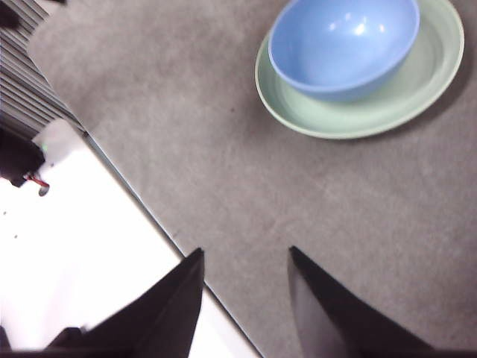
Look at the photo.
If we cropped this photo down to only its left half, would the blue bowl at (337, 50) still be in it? no
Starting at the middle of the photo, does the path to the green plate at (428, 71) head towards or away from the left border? away from
